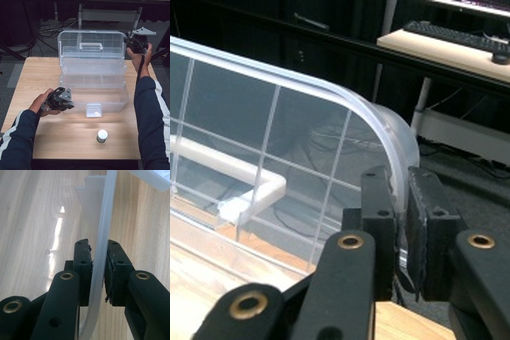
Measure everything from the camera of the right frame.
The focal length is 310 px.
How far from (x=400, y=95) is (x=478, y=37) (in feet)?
2.434

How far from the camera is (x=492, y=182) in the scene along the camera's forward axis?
170.0 centimetres

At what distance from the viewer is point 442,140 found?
1.502m

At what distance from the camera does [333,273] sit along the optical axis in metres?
0.062

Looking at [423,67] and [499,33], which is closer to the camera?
[423,67]

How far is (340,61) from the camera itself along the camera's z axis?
186.3 centimetres

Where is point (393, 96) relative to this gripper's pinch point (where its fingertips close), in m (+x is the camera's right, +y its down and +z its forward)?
(0.317, -0.465, 1.801)

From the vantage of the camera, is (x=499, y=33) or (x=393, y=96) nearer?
(x=499, y=33)

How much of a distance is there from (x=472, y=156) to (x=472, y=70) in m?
1.116

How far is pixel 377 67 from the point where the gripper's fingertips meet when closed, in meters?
1.857

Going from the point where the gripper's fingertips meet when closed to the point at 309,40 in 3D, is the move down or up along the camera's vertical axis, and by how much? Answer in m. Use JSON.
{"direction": "up", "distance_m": 0.410}

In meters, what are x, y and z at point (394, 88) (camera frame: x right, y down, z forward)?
(0.339, -0.502, 1.875)

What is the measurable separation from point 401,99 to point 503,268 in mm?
1930

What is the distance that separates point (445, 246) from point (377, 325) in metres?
0.282

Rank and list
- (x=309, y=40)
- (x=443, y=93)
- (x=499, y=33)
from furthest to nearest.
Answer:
(x=443, y=93) > (x=499, y=33) > (x=309, y=40)

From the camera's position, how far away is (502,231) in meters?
1.386

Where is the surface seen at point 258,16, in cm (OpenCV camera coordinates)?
(-26.5, -50.7, 104.1)

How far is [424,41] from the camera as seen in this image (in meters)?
1.062

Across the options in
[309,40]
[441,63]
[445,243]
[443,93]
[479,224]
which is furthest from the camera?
[443,93]

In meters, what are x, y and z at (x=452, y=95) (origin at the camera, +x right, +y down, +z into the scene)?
(0.602, -0.397, 1.590)

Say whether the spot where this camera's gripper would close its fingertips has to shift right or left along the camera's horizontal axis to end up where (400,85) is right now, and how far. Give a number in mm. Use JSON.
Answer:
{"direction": "right", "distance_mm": 349}

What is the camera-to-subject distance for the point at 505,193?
1630mm

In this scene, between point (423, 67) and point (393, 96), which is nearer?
point (423, 67)

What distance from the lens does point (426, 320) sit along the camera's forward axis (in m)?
0.328

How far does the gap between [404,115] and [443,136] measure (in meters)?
0.500

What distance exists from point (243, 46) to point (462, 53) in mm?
904

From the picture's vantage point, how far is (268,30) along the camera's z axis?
103.2cm
